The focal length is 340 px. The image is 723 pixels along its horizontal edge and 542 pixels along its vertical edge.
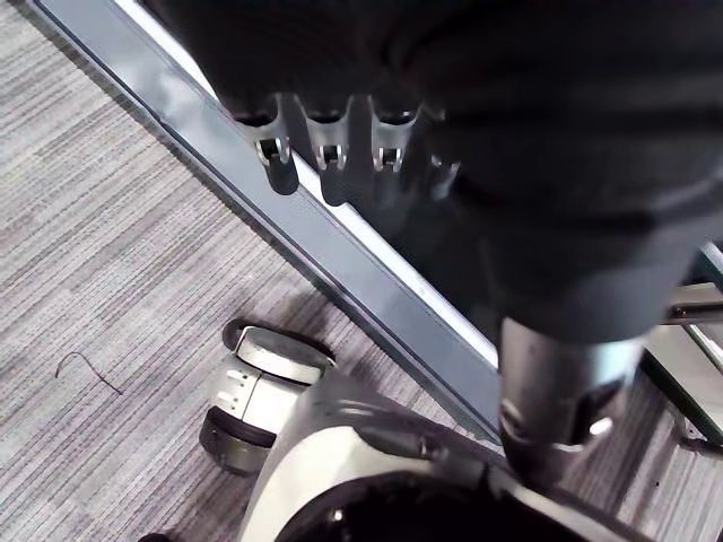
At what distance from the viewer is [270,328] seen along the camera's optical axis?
0.584m

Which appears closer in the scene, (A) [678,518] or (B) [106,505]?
(B) [106,505]

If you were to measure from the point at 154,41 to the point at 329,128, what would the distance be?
1.725 ft

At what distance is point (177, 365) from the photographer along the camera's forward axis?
0.540 meters

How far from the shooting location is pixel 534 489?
92 mm

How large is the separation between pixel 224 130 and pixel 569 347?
0.550m

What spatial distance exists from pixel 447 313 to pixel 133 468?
1.720ft

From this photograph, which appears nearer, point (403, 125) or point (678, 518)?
point (403, 125)

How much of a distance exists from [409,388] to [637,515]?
56.7 cm

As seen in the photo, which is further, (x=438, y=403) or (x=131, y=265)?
(x=438, y=403)

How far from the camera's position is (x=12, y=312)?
48.9 centimetres

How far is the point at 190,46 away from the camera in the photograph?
77 mm

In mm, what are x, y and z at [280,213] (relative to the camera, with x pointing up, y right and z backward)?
(100, -134, -506)

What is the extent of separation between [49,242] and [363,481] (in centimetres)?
64.9

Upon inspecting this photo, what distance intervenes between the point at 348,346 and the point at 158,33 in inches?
21.49

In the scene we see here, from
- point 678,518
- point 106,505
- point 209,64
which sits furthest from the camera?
point 678,518

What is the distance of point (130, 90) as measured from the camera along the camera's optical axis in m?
0.474

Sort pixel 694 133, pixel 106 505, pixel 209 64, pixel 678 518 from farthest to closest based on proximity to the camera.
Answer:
pixel 678 518
pixel 106 505
pixel 209 64
pixel 694 133

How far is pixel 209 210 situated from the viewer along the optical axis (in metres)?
0.590

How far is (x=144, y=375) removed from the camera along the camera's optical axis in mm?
526

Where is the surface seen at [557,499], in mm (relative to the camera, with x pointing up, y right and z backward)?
(-56, 48, -88)

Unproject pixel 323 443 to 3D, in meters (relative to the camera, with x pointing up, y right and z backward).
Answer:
(-0.055, -0.016, -0.117)

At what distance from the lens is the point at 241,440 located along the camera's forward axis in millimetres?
241
